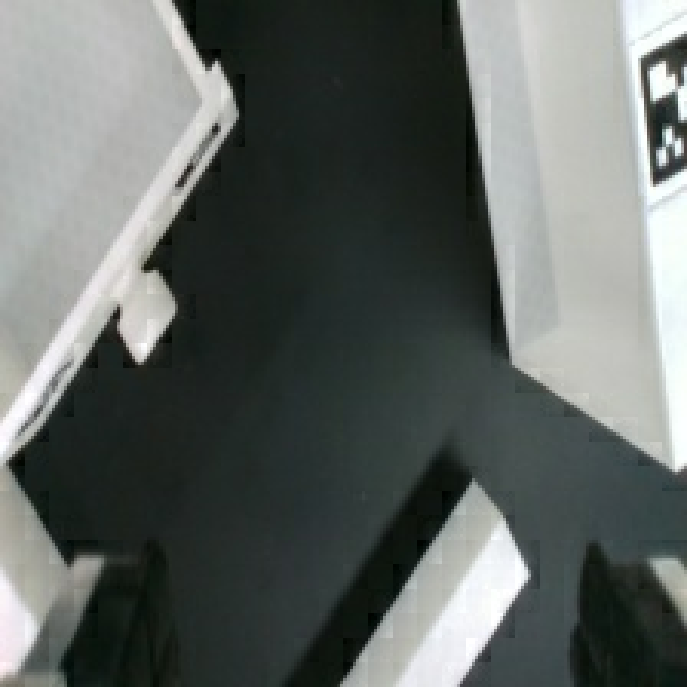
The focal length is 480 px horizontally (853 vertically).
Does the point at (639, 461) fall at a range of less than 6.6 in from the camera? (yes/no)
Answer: no
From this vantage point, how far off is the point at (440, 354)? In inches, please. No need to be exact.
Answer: 9 in
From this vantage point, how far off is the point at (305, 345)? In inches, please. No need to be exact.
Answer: 9 in
